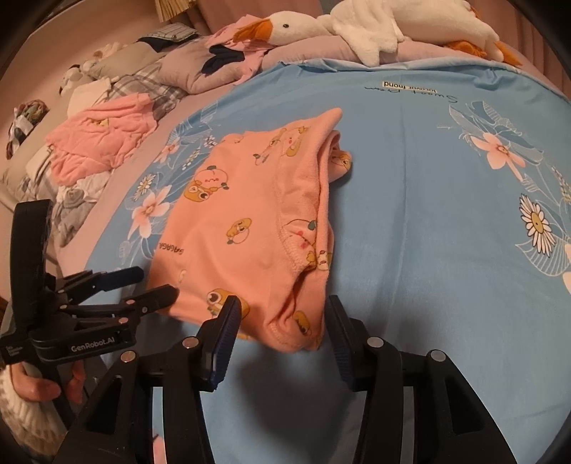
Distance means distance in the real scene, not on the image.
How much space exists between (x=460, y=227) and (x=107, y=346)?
27.1cm

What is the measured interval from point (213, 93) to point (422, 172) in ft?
2.274

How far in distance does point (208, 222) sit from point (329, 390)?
167 mm

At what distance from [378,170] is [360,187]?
0.031m

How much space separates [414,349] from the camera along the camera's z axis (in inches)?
4.35

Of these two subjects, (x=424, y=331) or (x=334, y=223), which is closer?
(x=424, y=331)

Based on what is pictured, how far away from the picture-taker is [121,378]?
0.049m

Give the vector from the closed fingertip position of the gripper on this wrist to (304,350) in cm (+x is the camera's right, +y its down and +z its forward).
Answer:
(1.2, 3.2, 0.4)

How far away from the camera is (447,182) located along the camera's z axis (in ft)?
0.537

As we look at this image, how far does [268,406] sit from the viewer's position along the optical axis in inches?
4.59

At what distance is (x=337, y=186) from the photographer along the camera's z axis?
0.657ft

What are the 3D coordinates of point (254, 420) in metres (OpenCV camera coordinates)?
(-0.021, 0.118, 0.113)

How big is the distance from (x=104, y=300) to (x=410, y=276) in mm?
354

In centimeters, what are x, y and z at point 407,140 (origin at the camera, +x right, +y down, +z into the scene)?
(14.4, -12.5, 20.9)

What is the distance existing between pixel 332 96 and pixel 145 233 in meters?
0.374

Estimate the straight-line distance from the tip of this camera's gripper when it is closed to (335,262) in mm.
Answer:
53

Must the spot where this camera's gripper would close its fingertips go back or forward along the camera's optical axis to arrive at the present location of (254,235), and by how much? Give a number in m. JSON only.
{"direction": "forward", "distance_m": 0.024}

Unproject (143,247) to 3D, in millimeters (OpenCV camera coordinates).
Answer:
(-187, 3, 248)

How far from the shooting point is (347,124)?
0.255 meters

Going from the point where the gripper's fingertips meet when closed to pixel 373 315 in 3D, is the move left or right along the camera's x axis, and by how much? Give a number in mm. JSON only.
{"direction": "right", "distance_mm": 57}

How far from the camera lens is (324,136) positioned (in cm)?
14.0

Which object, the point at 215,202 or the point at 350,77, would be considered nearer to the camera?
the point at 215,202

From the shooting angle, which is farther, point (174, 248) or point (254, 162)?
point (254, 162)

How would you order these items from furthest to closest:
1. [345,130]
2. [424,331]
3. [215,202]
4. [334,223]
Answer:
1. [345,130]
2. [215,202]
3. [334,223]
4. [424,331]

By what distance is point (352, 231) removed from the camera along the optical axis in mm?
170

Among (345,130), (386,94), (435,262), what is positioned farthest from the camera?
(386,94)

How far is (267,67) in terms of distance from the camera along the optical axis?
48.6 centimetres
